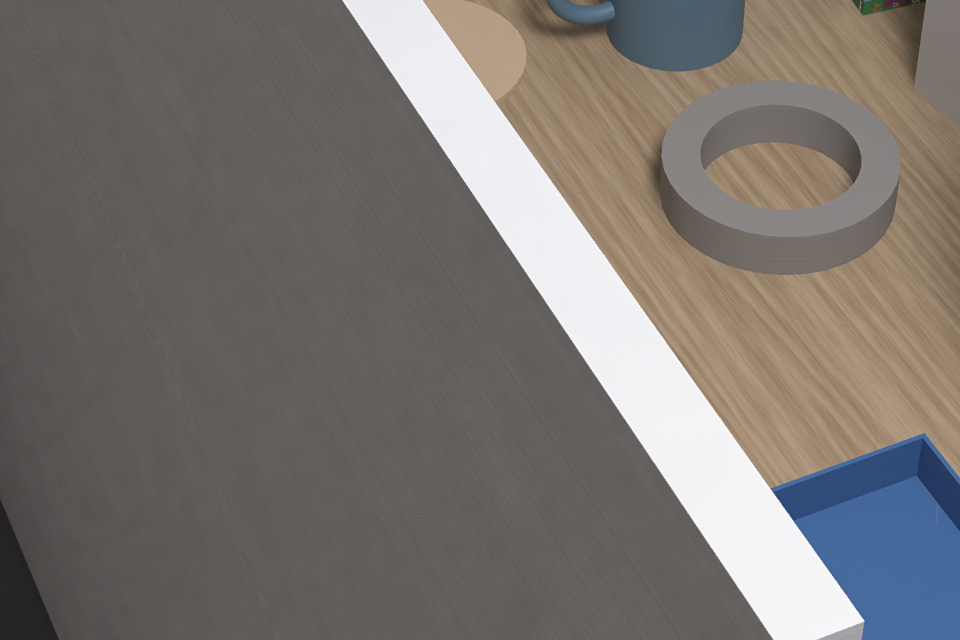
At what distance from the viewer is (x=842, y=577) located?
3.385 feet

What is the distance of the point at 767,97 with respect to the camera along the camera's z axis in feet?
4.00

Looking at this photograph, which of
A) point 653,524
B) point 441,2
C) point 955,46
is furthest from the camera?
point 441,2

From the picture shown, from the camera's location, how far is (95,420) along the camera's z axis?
56.36 inches

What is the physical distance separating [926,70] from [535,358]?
2.168ft

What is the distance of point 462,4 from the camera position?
1.31m

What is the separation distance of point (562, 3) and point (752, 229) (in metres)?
0.18

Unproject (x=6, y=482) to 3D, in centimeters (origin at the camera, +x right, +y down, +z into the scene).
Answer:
(-38.7, 13.3, 205.2)

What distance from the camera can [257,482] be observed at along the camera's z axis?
3.373 feet

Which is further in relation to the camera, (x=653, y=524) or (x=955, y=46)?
(x=955, y=46)

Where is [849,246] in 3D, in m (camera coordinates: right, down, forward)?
(0.171, -0.034, 1.162)

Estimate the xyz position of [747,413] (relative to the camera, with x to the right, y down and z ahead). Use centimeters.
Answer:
(11.7, 4.1, 110.2)

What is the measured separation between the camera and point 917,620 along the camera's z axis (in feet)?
3.33

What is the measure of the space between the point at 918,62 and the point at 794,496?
0.30 m

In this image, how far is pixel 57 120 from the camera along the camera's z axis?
1.23 metres

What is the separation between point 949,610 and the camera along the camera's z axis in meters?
1.02

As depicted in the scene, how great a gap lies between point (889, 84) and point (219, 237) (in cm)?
44.5

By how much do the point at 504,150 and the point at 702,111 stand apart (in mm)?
575

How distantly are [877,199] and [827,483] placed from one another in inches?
6.92

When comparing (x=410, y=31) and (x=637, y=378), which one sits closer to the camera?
(x=637, y=378)

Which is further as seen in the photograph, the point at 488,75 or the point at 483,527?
the point at 488,75

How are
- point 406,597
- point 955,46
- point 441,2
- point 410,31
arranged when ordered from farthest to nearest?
point 441,2, point 955,46, point 406,597, point 410,31

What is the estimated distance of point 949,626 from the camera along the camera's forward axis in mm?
1013
